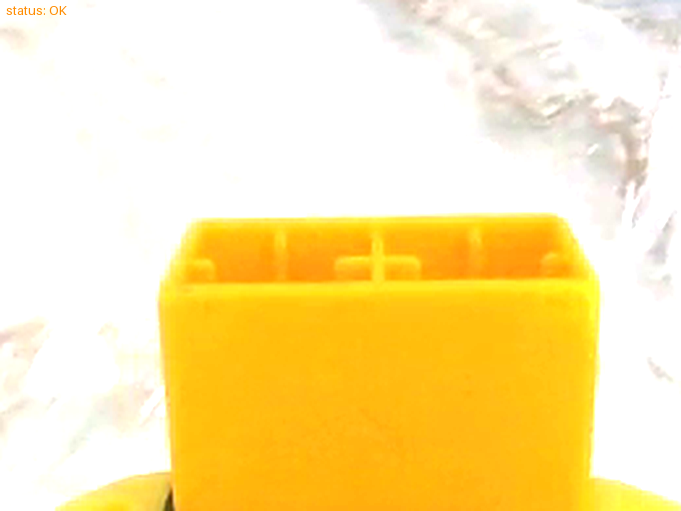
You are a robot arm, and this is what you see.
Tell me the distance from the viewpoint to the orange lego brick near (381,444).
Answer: 7.8 centimetres
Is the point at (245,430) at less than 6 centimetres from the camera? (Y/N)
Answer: N
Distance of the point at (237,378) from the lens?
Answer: 7.7 centimetres
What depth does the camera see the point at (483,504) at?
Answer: 8.0 centimetres
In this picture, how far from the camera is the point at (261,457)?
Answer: 7.9 centimetres
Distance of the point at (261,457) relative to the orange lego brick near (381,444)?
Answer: 0.9 centimetres
